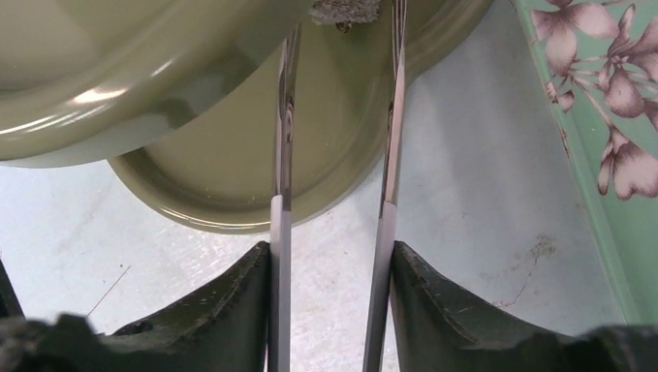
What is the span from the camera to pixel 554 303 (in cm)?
18.9

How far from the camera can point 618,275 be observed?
18.2 cm

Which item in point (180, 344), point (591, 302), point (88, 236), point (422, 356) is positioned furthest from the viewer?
point (88, 236)

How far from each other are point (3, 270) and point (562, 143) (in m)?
0.320

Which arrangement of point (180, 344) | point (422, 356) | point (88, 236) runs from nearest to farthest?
point (180, 344)
point (422, 356)
point (88, 236)

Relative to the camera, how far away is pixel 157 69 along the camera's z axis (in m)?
0.071

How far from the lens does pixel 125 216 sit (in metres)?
0.229

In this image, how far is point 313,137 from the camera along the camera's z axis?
0.204m

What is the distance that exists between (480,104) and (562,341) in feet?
0.577

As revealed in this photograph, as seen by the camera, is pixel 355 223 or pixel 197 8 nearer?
pixel 197 8

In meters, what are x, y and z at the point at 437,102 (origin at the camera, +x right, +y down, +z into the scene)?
(0.053, -0.041, 0.204)

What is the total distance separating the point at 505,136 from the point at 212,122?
145 millimetres

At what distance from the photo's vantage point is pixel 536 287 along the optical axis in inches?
7.50

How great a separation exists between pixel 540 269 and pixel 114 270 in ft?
0.721

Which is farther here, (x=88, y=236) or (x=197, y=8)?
(x=88, y=236)

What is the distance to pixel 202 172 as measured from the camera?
0.215m

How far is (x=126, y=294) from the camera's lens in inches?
8.91

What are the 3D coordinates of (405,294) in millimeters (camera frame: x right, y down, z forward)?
(21, 29, 111)

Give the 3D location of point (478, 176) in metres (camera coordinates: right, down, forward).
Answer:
(0.071, -0.004, 0.198)

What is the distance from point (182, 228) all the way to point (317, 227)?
2.90 inches

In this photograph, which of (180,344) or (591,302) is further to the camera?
(591,302)

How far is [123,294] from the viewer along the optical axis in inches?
8.92

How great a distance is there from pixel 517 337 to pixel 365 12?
159mm
